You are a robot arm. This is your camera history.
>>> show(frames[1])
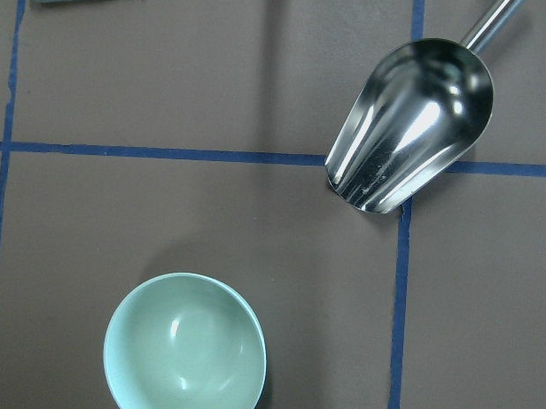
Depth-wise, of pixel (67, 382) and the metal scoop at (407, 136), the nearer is the metal scoop at (407, 136).
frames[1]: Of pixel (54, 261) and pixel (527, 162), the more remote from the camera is pixel (54, 261).
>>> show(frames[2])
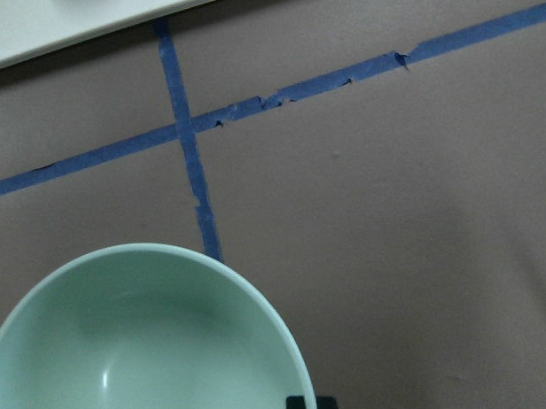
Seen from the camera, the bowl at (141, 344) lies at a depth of 19.9 cm.
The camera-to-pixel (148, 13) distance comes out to 24.4 cm.
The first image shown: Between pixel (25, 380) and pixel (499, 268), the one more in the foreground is pixel (499, 268).
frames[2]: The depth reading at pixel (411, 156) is 21.3 cm.
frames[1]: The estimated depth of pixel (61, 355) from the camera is 40.9 cm.
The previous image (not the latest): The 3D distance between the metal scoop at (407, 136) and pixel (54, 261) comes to 35.7 cm.
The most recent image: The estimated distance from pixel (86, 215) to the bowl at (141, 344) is 9.1 cm.
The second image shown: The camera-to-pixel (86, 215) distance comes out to 24.7 cm.
